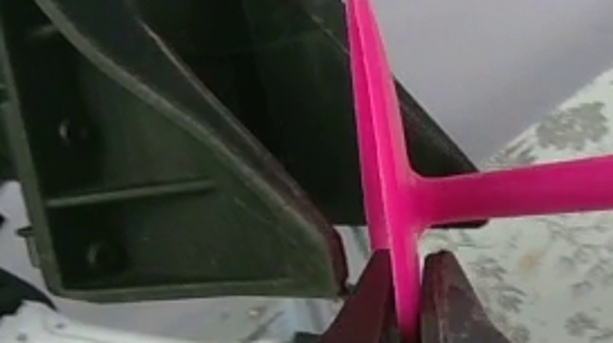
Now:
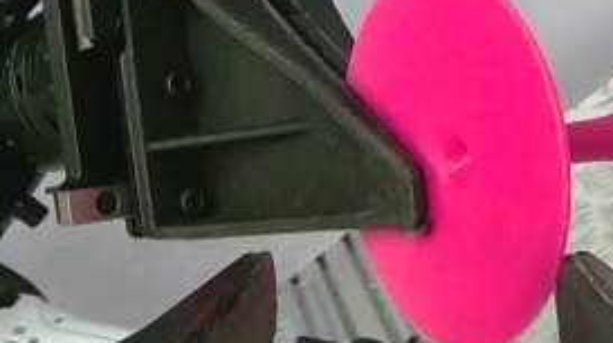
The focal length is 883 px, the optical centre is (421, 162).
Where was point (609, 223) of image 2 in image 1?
out of view
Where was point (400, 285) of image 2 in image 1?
moved
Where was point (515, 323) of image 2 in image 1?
moved
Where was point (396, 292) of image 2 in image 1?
moved
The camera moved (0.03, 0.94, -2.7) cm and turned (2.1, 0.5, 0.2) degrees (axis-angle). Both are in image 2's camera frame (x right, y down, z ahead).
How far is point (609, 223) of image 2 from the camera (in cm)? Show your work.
In image 1: out of view, so can't triangulate
Depth by eye ≈ 62.9 cm
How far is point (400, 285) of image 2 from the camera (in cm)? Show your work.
In image 1: it moved, so can't triangulate
Depth by eye ≈ 19.1 cm
